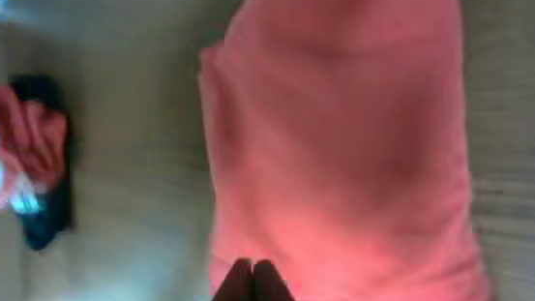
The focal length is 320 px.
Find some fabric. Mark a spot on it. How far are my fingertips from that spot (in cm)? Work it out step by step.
Where the fingertips would meet: pixel (251, 273), depth ≈ 9.5 cm
Fabric: pixel (331, 76), depth ≈ 18.7 cm
Ahead = object depth − fingertip depth = 18.7 − 9.5 = 9.2 cm
Right of the fingertips ≈ 4.7 cm
Down from the fingertips ≈ -8.4 cm
Distance = √(ahead² + right² + down²) = √(9.2² + 4.7² + (-8.4)²) = 13.3 cm
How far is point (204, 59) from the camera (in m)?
0.259
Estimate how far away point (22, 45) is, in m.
0.710
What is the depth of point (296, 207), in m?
0.206
